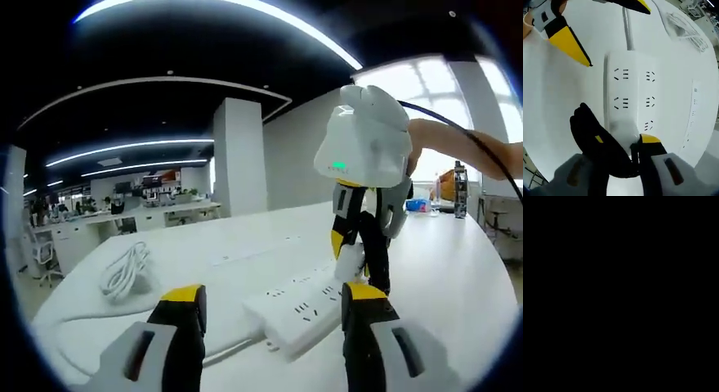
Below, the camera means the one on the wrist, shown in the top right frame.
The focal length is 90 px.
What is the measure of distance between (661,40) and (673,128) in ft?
0.833

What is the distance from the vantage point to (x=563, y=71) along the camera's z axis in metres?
0.136

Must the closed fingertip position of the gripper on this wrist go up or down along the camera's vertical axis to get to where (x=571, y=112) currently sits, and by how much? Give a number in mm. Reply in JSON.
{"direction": "up", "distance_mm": 26}

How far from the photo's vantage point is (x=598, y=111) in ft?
0.521

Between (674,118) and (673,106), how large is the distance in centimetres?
3.5

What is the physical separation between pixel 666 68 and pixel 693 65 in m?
0.150

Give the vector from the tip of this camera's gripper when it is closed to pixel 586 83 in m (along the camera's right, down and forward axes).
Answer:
(-0.082, -0.082, 0.021)

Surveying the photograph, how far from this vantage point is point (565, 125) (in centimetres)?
14.5

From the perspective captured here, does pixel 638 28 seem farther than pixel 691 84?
No

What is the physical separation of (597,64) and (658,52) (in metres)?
0.145

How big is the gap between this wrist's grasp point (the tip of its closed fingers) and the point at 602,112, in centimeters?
6.9

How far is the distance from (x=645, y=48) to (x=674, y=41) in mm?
121

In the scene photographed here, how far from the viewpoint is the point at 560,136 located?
14.3cm

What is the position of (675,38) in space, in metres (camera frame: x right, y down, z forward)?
(0.165, -0.185, 0.181)

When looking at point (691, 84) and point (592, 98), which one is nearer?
point (592, 98)

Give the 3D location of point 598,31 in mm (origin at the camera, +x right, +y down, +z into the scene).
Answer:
(-51, -142, 140)

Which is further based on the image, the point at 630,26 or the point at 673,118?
the point at 673,118

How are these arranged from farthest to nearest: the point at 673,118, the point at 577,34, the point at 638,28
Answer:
the point at 673,118
the point at 638,28
the point at 577,34

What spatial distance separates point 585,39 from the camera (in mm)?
137

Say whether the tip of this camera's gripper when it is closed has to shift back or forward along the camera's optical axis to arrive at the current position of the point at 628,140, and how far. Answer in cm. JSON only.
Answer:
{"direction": "back", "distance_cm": 3.1}

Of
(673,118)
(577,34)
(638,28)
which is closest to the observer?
(577,34)

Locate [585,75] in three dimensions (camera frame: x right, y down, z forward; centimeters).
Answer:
(-6.6, -4.1, 14.7)

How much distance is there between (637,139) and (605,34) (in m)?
0.197

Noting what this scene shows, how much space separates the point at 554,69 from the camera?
0.425ft

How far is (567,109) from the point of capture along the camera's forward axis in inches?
5.69

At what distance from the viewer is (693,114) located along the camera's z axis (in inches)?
9.00

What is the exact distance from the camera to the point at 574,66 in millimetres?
140
